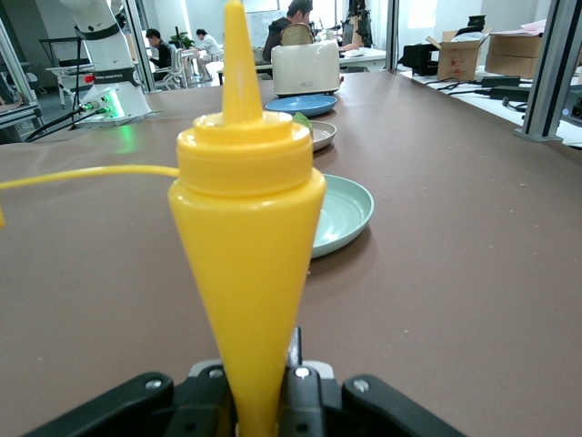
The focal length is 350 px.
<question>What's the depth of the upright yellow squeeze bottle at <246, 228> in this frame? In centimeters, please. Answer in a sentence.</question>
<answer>The distance from the camera to the upright yellow squeeze bottle at <246, 228> is 7.9 cm.</answer>
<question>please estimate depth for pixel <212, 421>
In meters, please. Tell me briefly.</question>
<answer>Along the camera's viewing axis, pixel <212, 421> is 0.090 m out.</answer>
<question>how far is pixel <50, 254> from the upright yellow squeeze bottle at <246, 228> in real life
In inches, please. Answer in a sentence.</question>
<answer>A string stretched from the upright yellow squeeze bottle at <246, 228> to pixel <50, 254> would measure 16.7 in.</answer>
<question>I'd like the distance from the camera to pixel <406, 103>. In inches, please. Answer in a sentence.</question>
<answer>Seen from the camera, pixel <406, 103> lies at a depth of 38.7 in.</answer>
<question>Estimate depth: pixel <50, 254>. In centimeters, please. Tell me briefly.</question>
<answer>In camera coordinates, pixel <50, 254> has a depth of 40.3 cm.</answer>
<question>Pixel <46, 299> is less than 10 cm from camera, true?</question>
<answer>No</answer>
